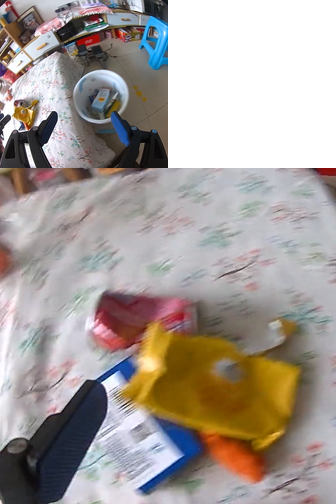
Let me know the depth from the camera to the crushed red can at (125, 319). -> About 224 millimeters
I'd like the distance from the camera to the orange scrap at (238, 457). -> About 185 millimeters
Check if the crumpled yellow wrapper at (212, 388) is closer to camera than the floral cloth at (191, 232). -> Yes
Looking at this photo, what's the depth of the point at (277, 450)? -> About 199 millimeters
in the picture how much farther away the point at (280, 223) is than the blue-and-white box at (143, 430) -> About 100 millimeters
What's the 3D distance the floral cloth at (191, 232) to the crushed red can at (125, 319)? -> About 141 millimeters
